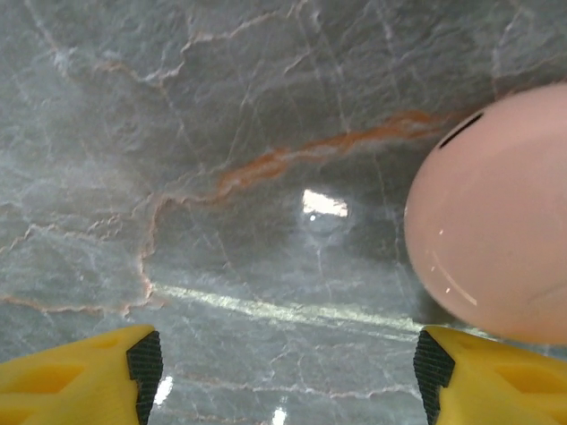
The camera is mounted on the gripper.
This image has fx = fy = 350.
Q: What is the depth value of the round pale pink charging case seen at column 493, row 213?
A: Approximately 5.9 centimeters.
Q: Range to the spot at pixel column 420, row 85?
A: Approximately 6.8 centimeters.
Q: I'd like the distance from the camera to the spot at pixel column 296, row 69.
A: Approximately 7.2 centimeters.
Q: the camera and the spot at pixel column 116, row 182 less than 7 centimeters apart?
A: No.
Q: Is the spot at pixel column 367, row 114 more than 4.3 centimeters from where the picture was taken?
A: Yes.
